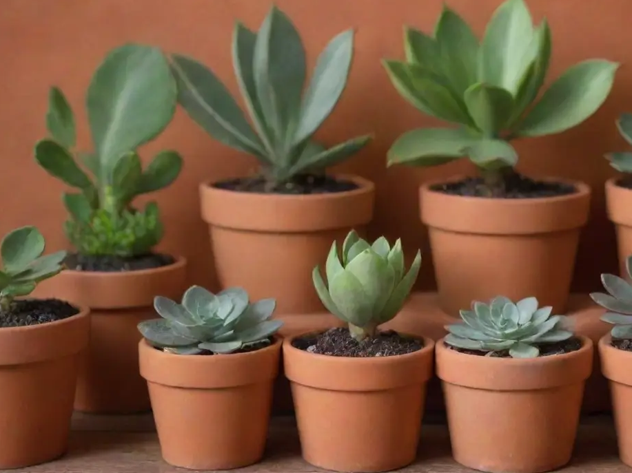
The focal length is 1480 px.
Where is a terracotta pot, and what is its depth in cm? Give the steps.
Position in the image: (281, 239)
Endpoints: (214, 253), (371, 217)
Size in pixels = √((371 - 214)² + (253 - 217)²) = 161 px
Physical size ≈ 10.2 cm
Depth = focal length × physical size / size in pixels = 1480 × 10.2 / 161 = 93.8 cm
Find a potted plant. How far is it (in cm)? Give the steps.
Position in the image: (114, 219)
Endpoints: (109, 412), (120, 47)
Size in pixels = √((120 - 109)² + (412 - 47)²) = 365 px
Physical size ≈ 23.6 cm
Depth = focal length × physical size / size in pixels = 1480 × 23.6 / 365 = 95.7 cm
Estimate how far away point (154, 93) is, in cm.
95.4
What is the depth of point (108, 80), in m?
0.963
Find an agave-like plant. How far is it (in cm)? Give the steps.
Position in the image: (271, 98)
Endpoints: (171, 57), (371, 137)
Size in pixels = √((371 - 171)² + (137 - 57)²) = 215 px
Physical size ≈ 13.8 cm
Depth = focal length × physical size / size in pixels = 1480 × 13.8 / 215 = 95.0 cm
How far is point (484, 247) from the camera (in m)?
0.926
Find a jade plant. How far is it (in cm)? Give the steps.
Position in the image: (489, 91)
Endpoints: (410, 103), (617, 68)
Size in pixels = √((617 - 410)² + (103 - 68)²) = 210 px
Physical size ≈ 13.3 cm
Depth = focal length × physical size / size in pixels = 1480 × 13.3 / 210 = 93.7 cm
